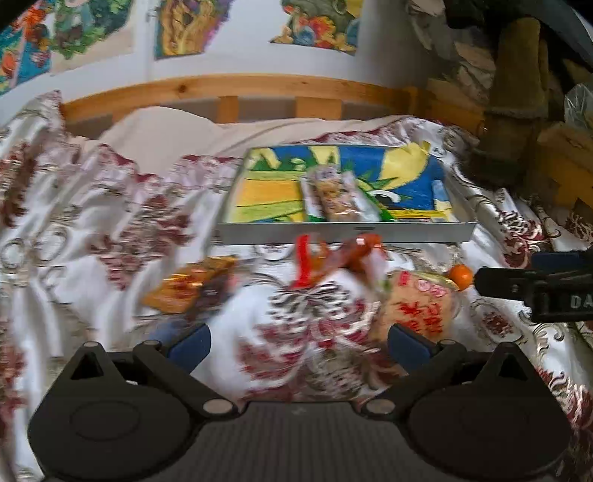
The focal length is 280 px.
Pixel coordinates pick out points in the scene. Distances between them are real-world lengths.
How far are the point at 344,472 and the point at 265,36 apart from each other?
2.534 feet

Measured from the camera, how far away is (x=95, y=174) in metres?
0.378

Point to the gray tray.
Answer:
(346, 233)

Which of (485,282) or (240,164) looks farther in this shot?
(240,164)

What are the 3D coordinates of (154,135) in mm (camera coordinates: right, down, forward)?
(-295, -224, 494)

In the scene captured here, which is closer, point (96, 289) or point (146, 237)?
point (96, 289)

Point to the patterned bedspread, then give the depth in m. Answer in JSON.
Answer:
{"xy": [109, 231], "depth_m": 0.341}

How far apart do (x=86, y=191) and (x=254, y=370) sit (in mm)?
374

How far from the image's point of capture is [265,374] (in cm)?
20.6

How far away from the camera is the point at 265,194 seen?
45.3 cm

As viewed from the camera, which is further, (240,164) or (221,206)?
(240,164)

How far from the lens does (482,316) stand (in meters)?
0.259

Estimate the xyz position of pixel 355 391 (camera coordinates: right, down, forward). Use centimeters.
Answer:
(4.8, 12.2, 19.9)

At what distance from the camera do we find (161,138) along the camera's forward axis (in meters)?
0.498

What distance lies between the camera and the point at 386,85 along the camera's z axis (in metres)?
0.702

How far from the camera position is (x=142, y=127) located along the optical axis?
1.591ft

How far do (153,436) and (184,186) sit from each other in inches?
18.20

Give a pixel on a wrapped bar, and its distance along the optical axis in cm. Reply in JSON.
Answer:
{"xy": [337, 197], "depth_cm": 36.4}

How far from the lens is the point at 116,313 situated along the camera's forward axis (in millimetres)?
231

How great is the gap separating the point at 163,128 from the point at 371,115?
529mm
